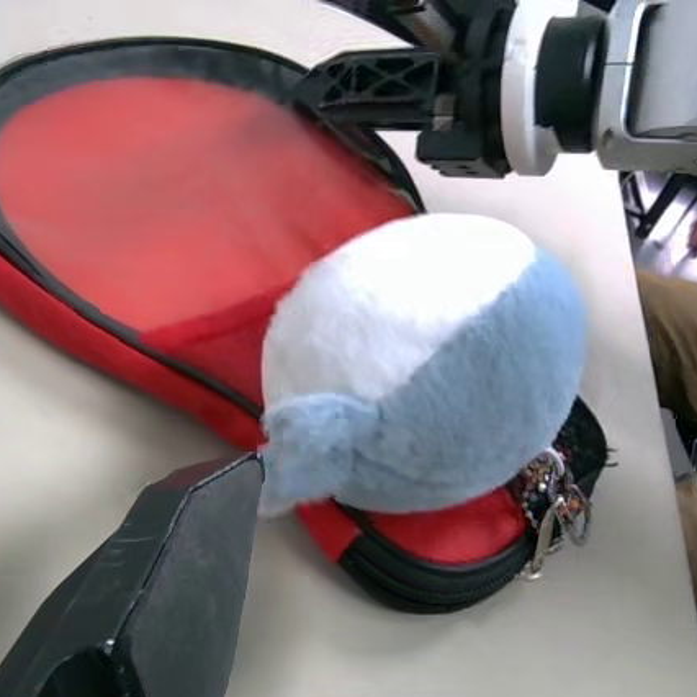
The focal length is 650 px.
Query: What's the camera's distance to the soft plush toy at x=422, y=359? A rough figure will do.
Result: 14 cm.
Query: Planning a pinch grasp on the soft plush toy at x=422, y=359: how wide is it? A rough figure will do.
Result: 8 cm.
